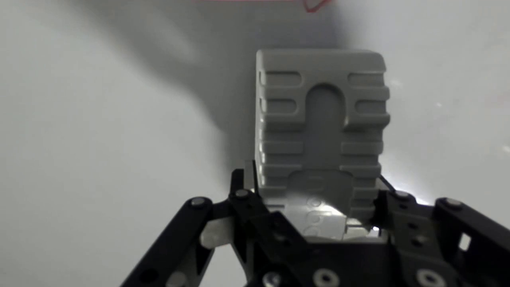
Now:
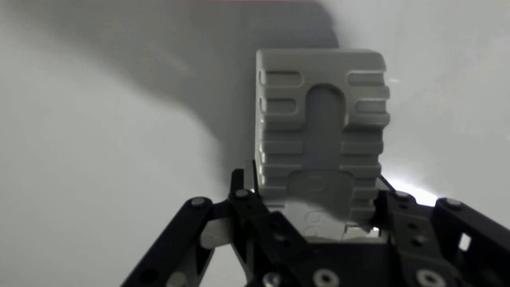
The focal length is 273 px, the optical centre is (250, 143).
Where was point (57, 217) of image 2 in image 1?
[53, 218]
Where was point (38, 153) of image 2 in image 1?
[40, 159]
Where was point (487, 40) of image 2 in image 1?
[462, 97]
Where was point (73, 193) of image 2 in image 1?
[71, 198]
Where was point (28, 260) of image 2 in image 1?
[23, 253]
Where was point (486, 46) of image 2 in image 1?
[461, 102]
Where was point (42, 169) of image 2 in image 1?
[42, 174]
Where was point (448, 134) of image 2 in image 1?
[422, 176]
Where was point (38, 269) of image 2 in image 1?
[33, 262]
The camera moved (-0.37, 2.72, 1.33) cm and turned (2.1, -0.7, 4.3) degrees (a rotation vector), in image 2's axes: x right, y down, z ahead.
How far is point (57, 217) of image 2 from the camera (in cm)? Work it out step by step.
In image 1: (53, 218)
Lens distortion: small
Corrected for the turn = (53, 218) rotated by (-2.1, 0.7, -4.3) degrees = (62, 243)
Parallax in y = 243 - 217 = 26 px
Pixels from centre = 243 - 143 = 100 px
Depth = (focal length * move down - pixels from centre * move ahead) / parallax = (273 * 2.72 - 100 * 1.33) / 26 = (742.56 - 133) / 26 = 609.56 / 26 = 23.4 cm
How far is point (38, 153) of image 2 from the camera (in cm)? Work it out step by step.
In image 1: (40, 159)
Lens distortion: small
Corrected for the turn = (40, 159) rotated by (-2.1, 0.7, -4.3) degrees = (47, 184)
Parallax in y = 184 - 153 = 31 px
Pixels from centre = 184 - 143 = 41 px
Depth = (focal length * move down - pixels from centre * move ahead) / parallax = (273 * 2.72 - 41 * 1.33) / 31 = (742.56 - 54.53) / 31 = 688.03 / 31 = 22.2 cm
